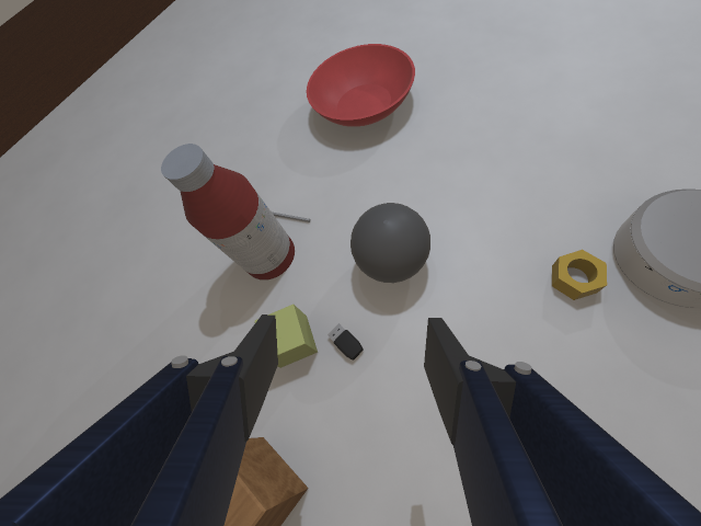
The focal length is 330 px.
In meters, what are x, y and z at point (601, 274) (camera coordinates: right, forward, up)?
(0.189, 0.252, -0.009)

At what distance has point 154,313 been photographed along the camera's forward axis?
339mm

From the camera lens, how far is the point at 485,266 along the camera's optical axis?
0.29m

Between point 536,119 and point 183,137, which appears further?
point 183,137

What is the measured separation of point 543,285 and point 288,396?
0.750 ft

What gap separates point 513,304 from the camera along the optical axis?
0.27 m

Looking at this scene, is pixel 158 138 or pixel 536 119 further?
pixel 158 138

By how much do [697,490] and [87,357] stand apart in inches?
19.38

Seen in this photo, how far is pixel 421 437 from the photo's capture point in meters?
0.24

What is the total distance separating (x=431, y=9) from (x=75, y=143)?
1.807ft

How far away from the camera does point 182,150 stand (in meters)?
0.22

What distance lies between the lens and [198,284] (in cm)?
34.4

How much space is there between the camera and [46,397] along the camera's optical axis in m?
0.32

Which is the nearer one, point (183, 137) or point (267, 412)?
point (267, 412)

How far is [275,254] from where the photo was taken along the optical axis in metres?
0.30

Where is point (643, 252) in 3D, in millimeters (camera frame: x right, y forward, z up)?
(208, 238, 7)

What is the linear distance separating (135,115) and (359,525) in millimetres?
581
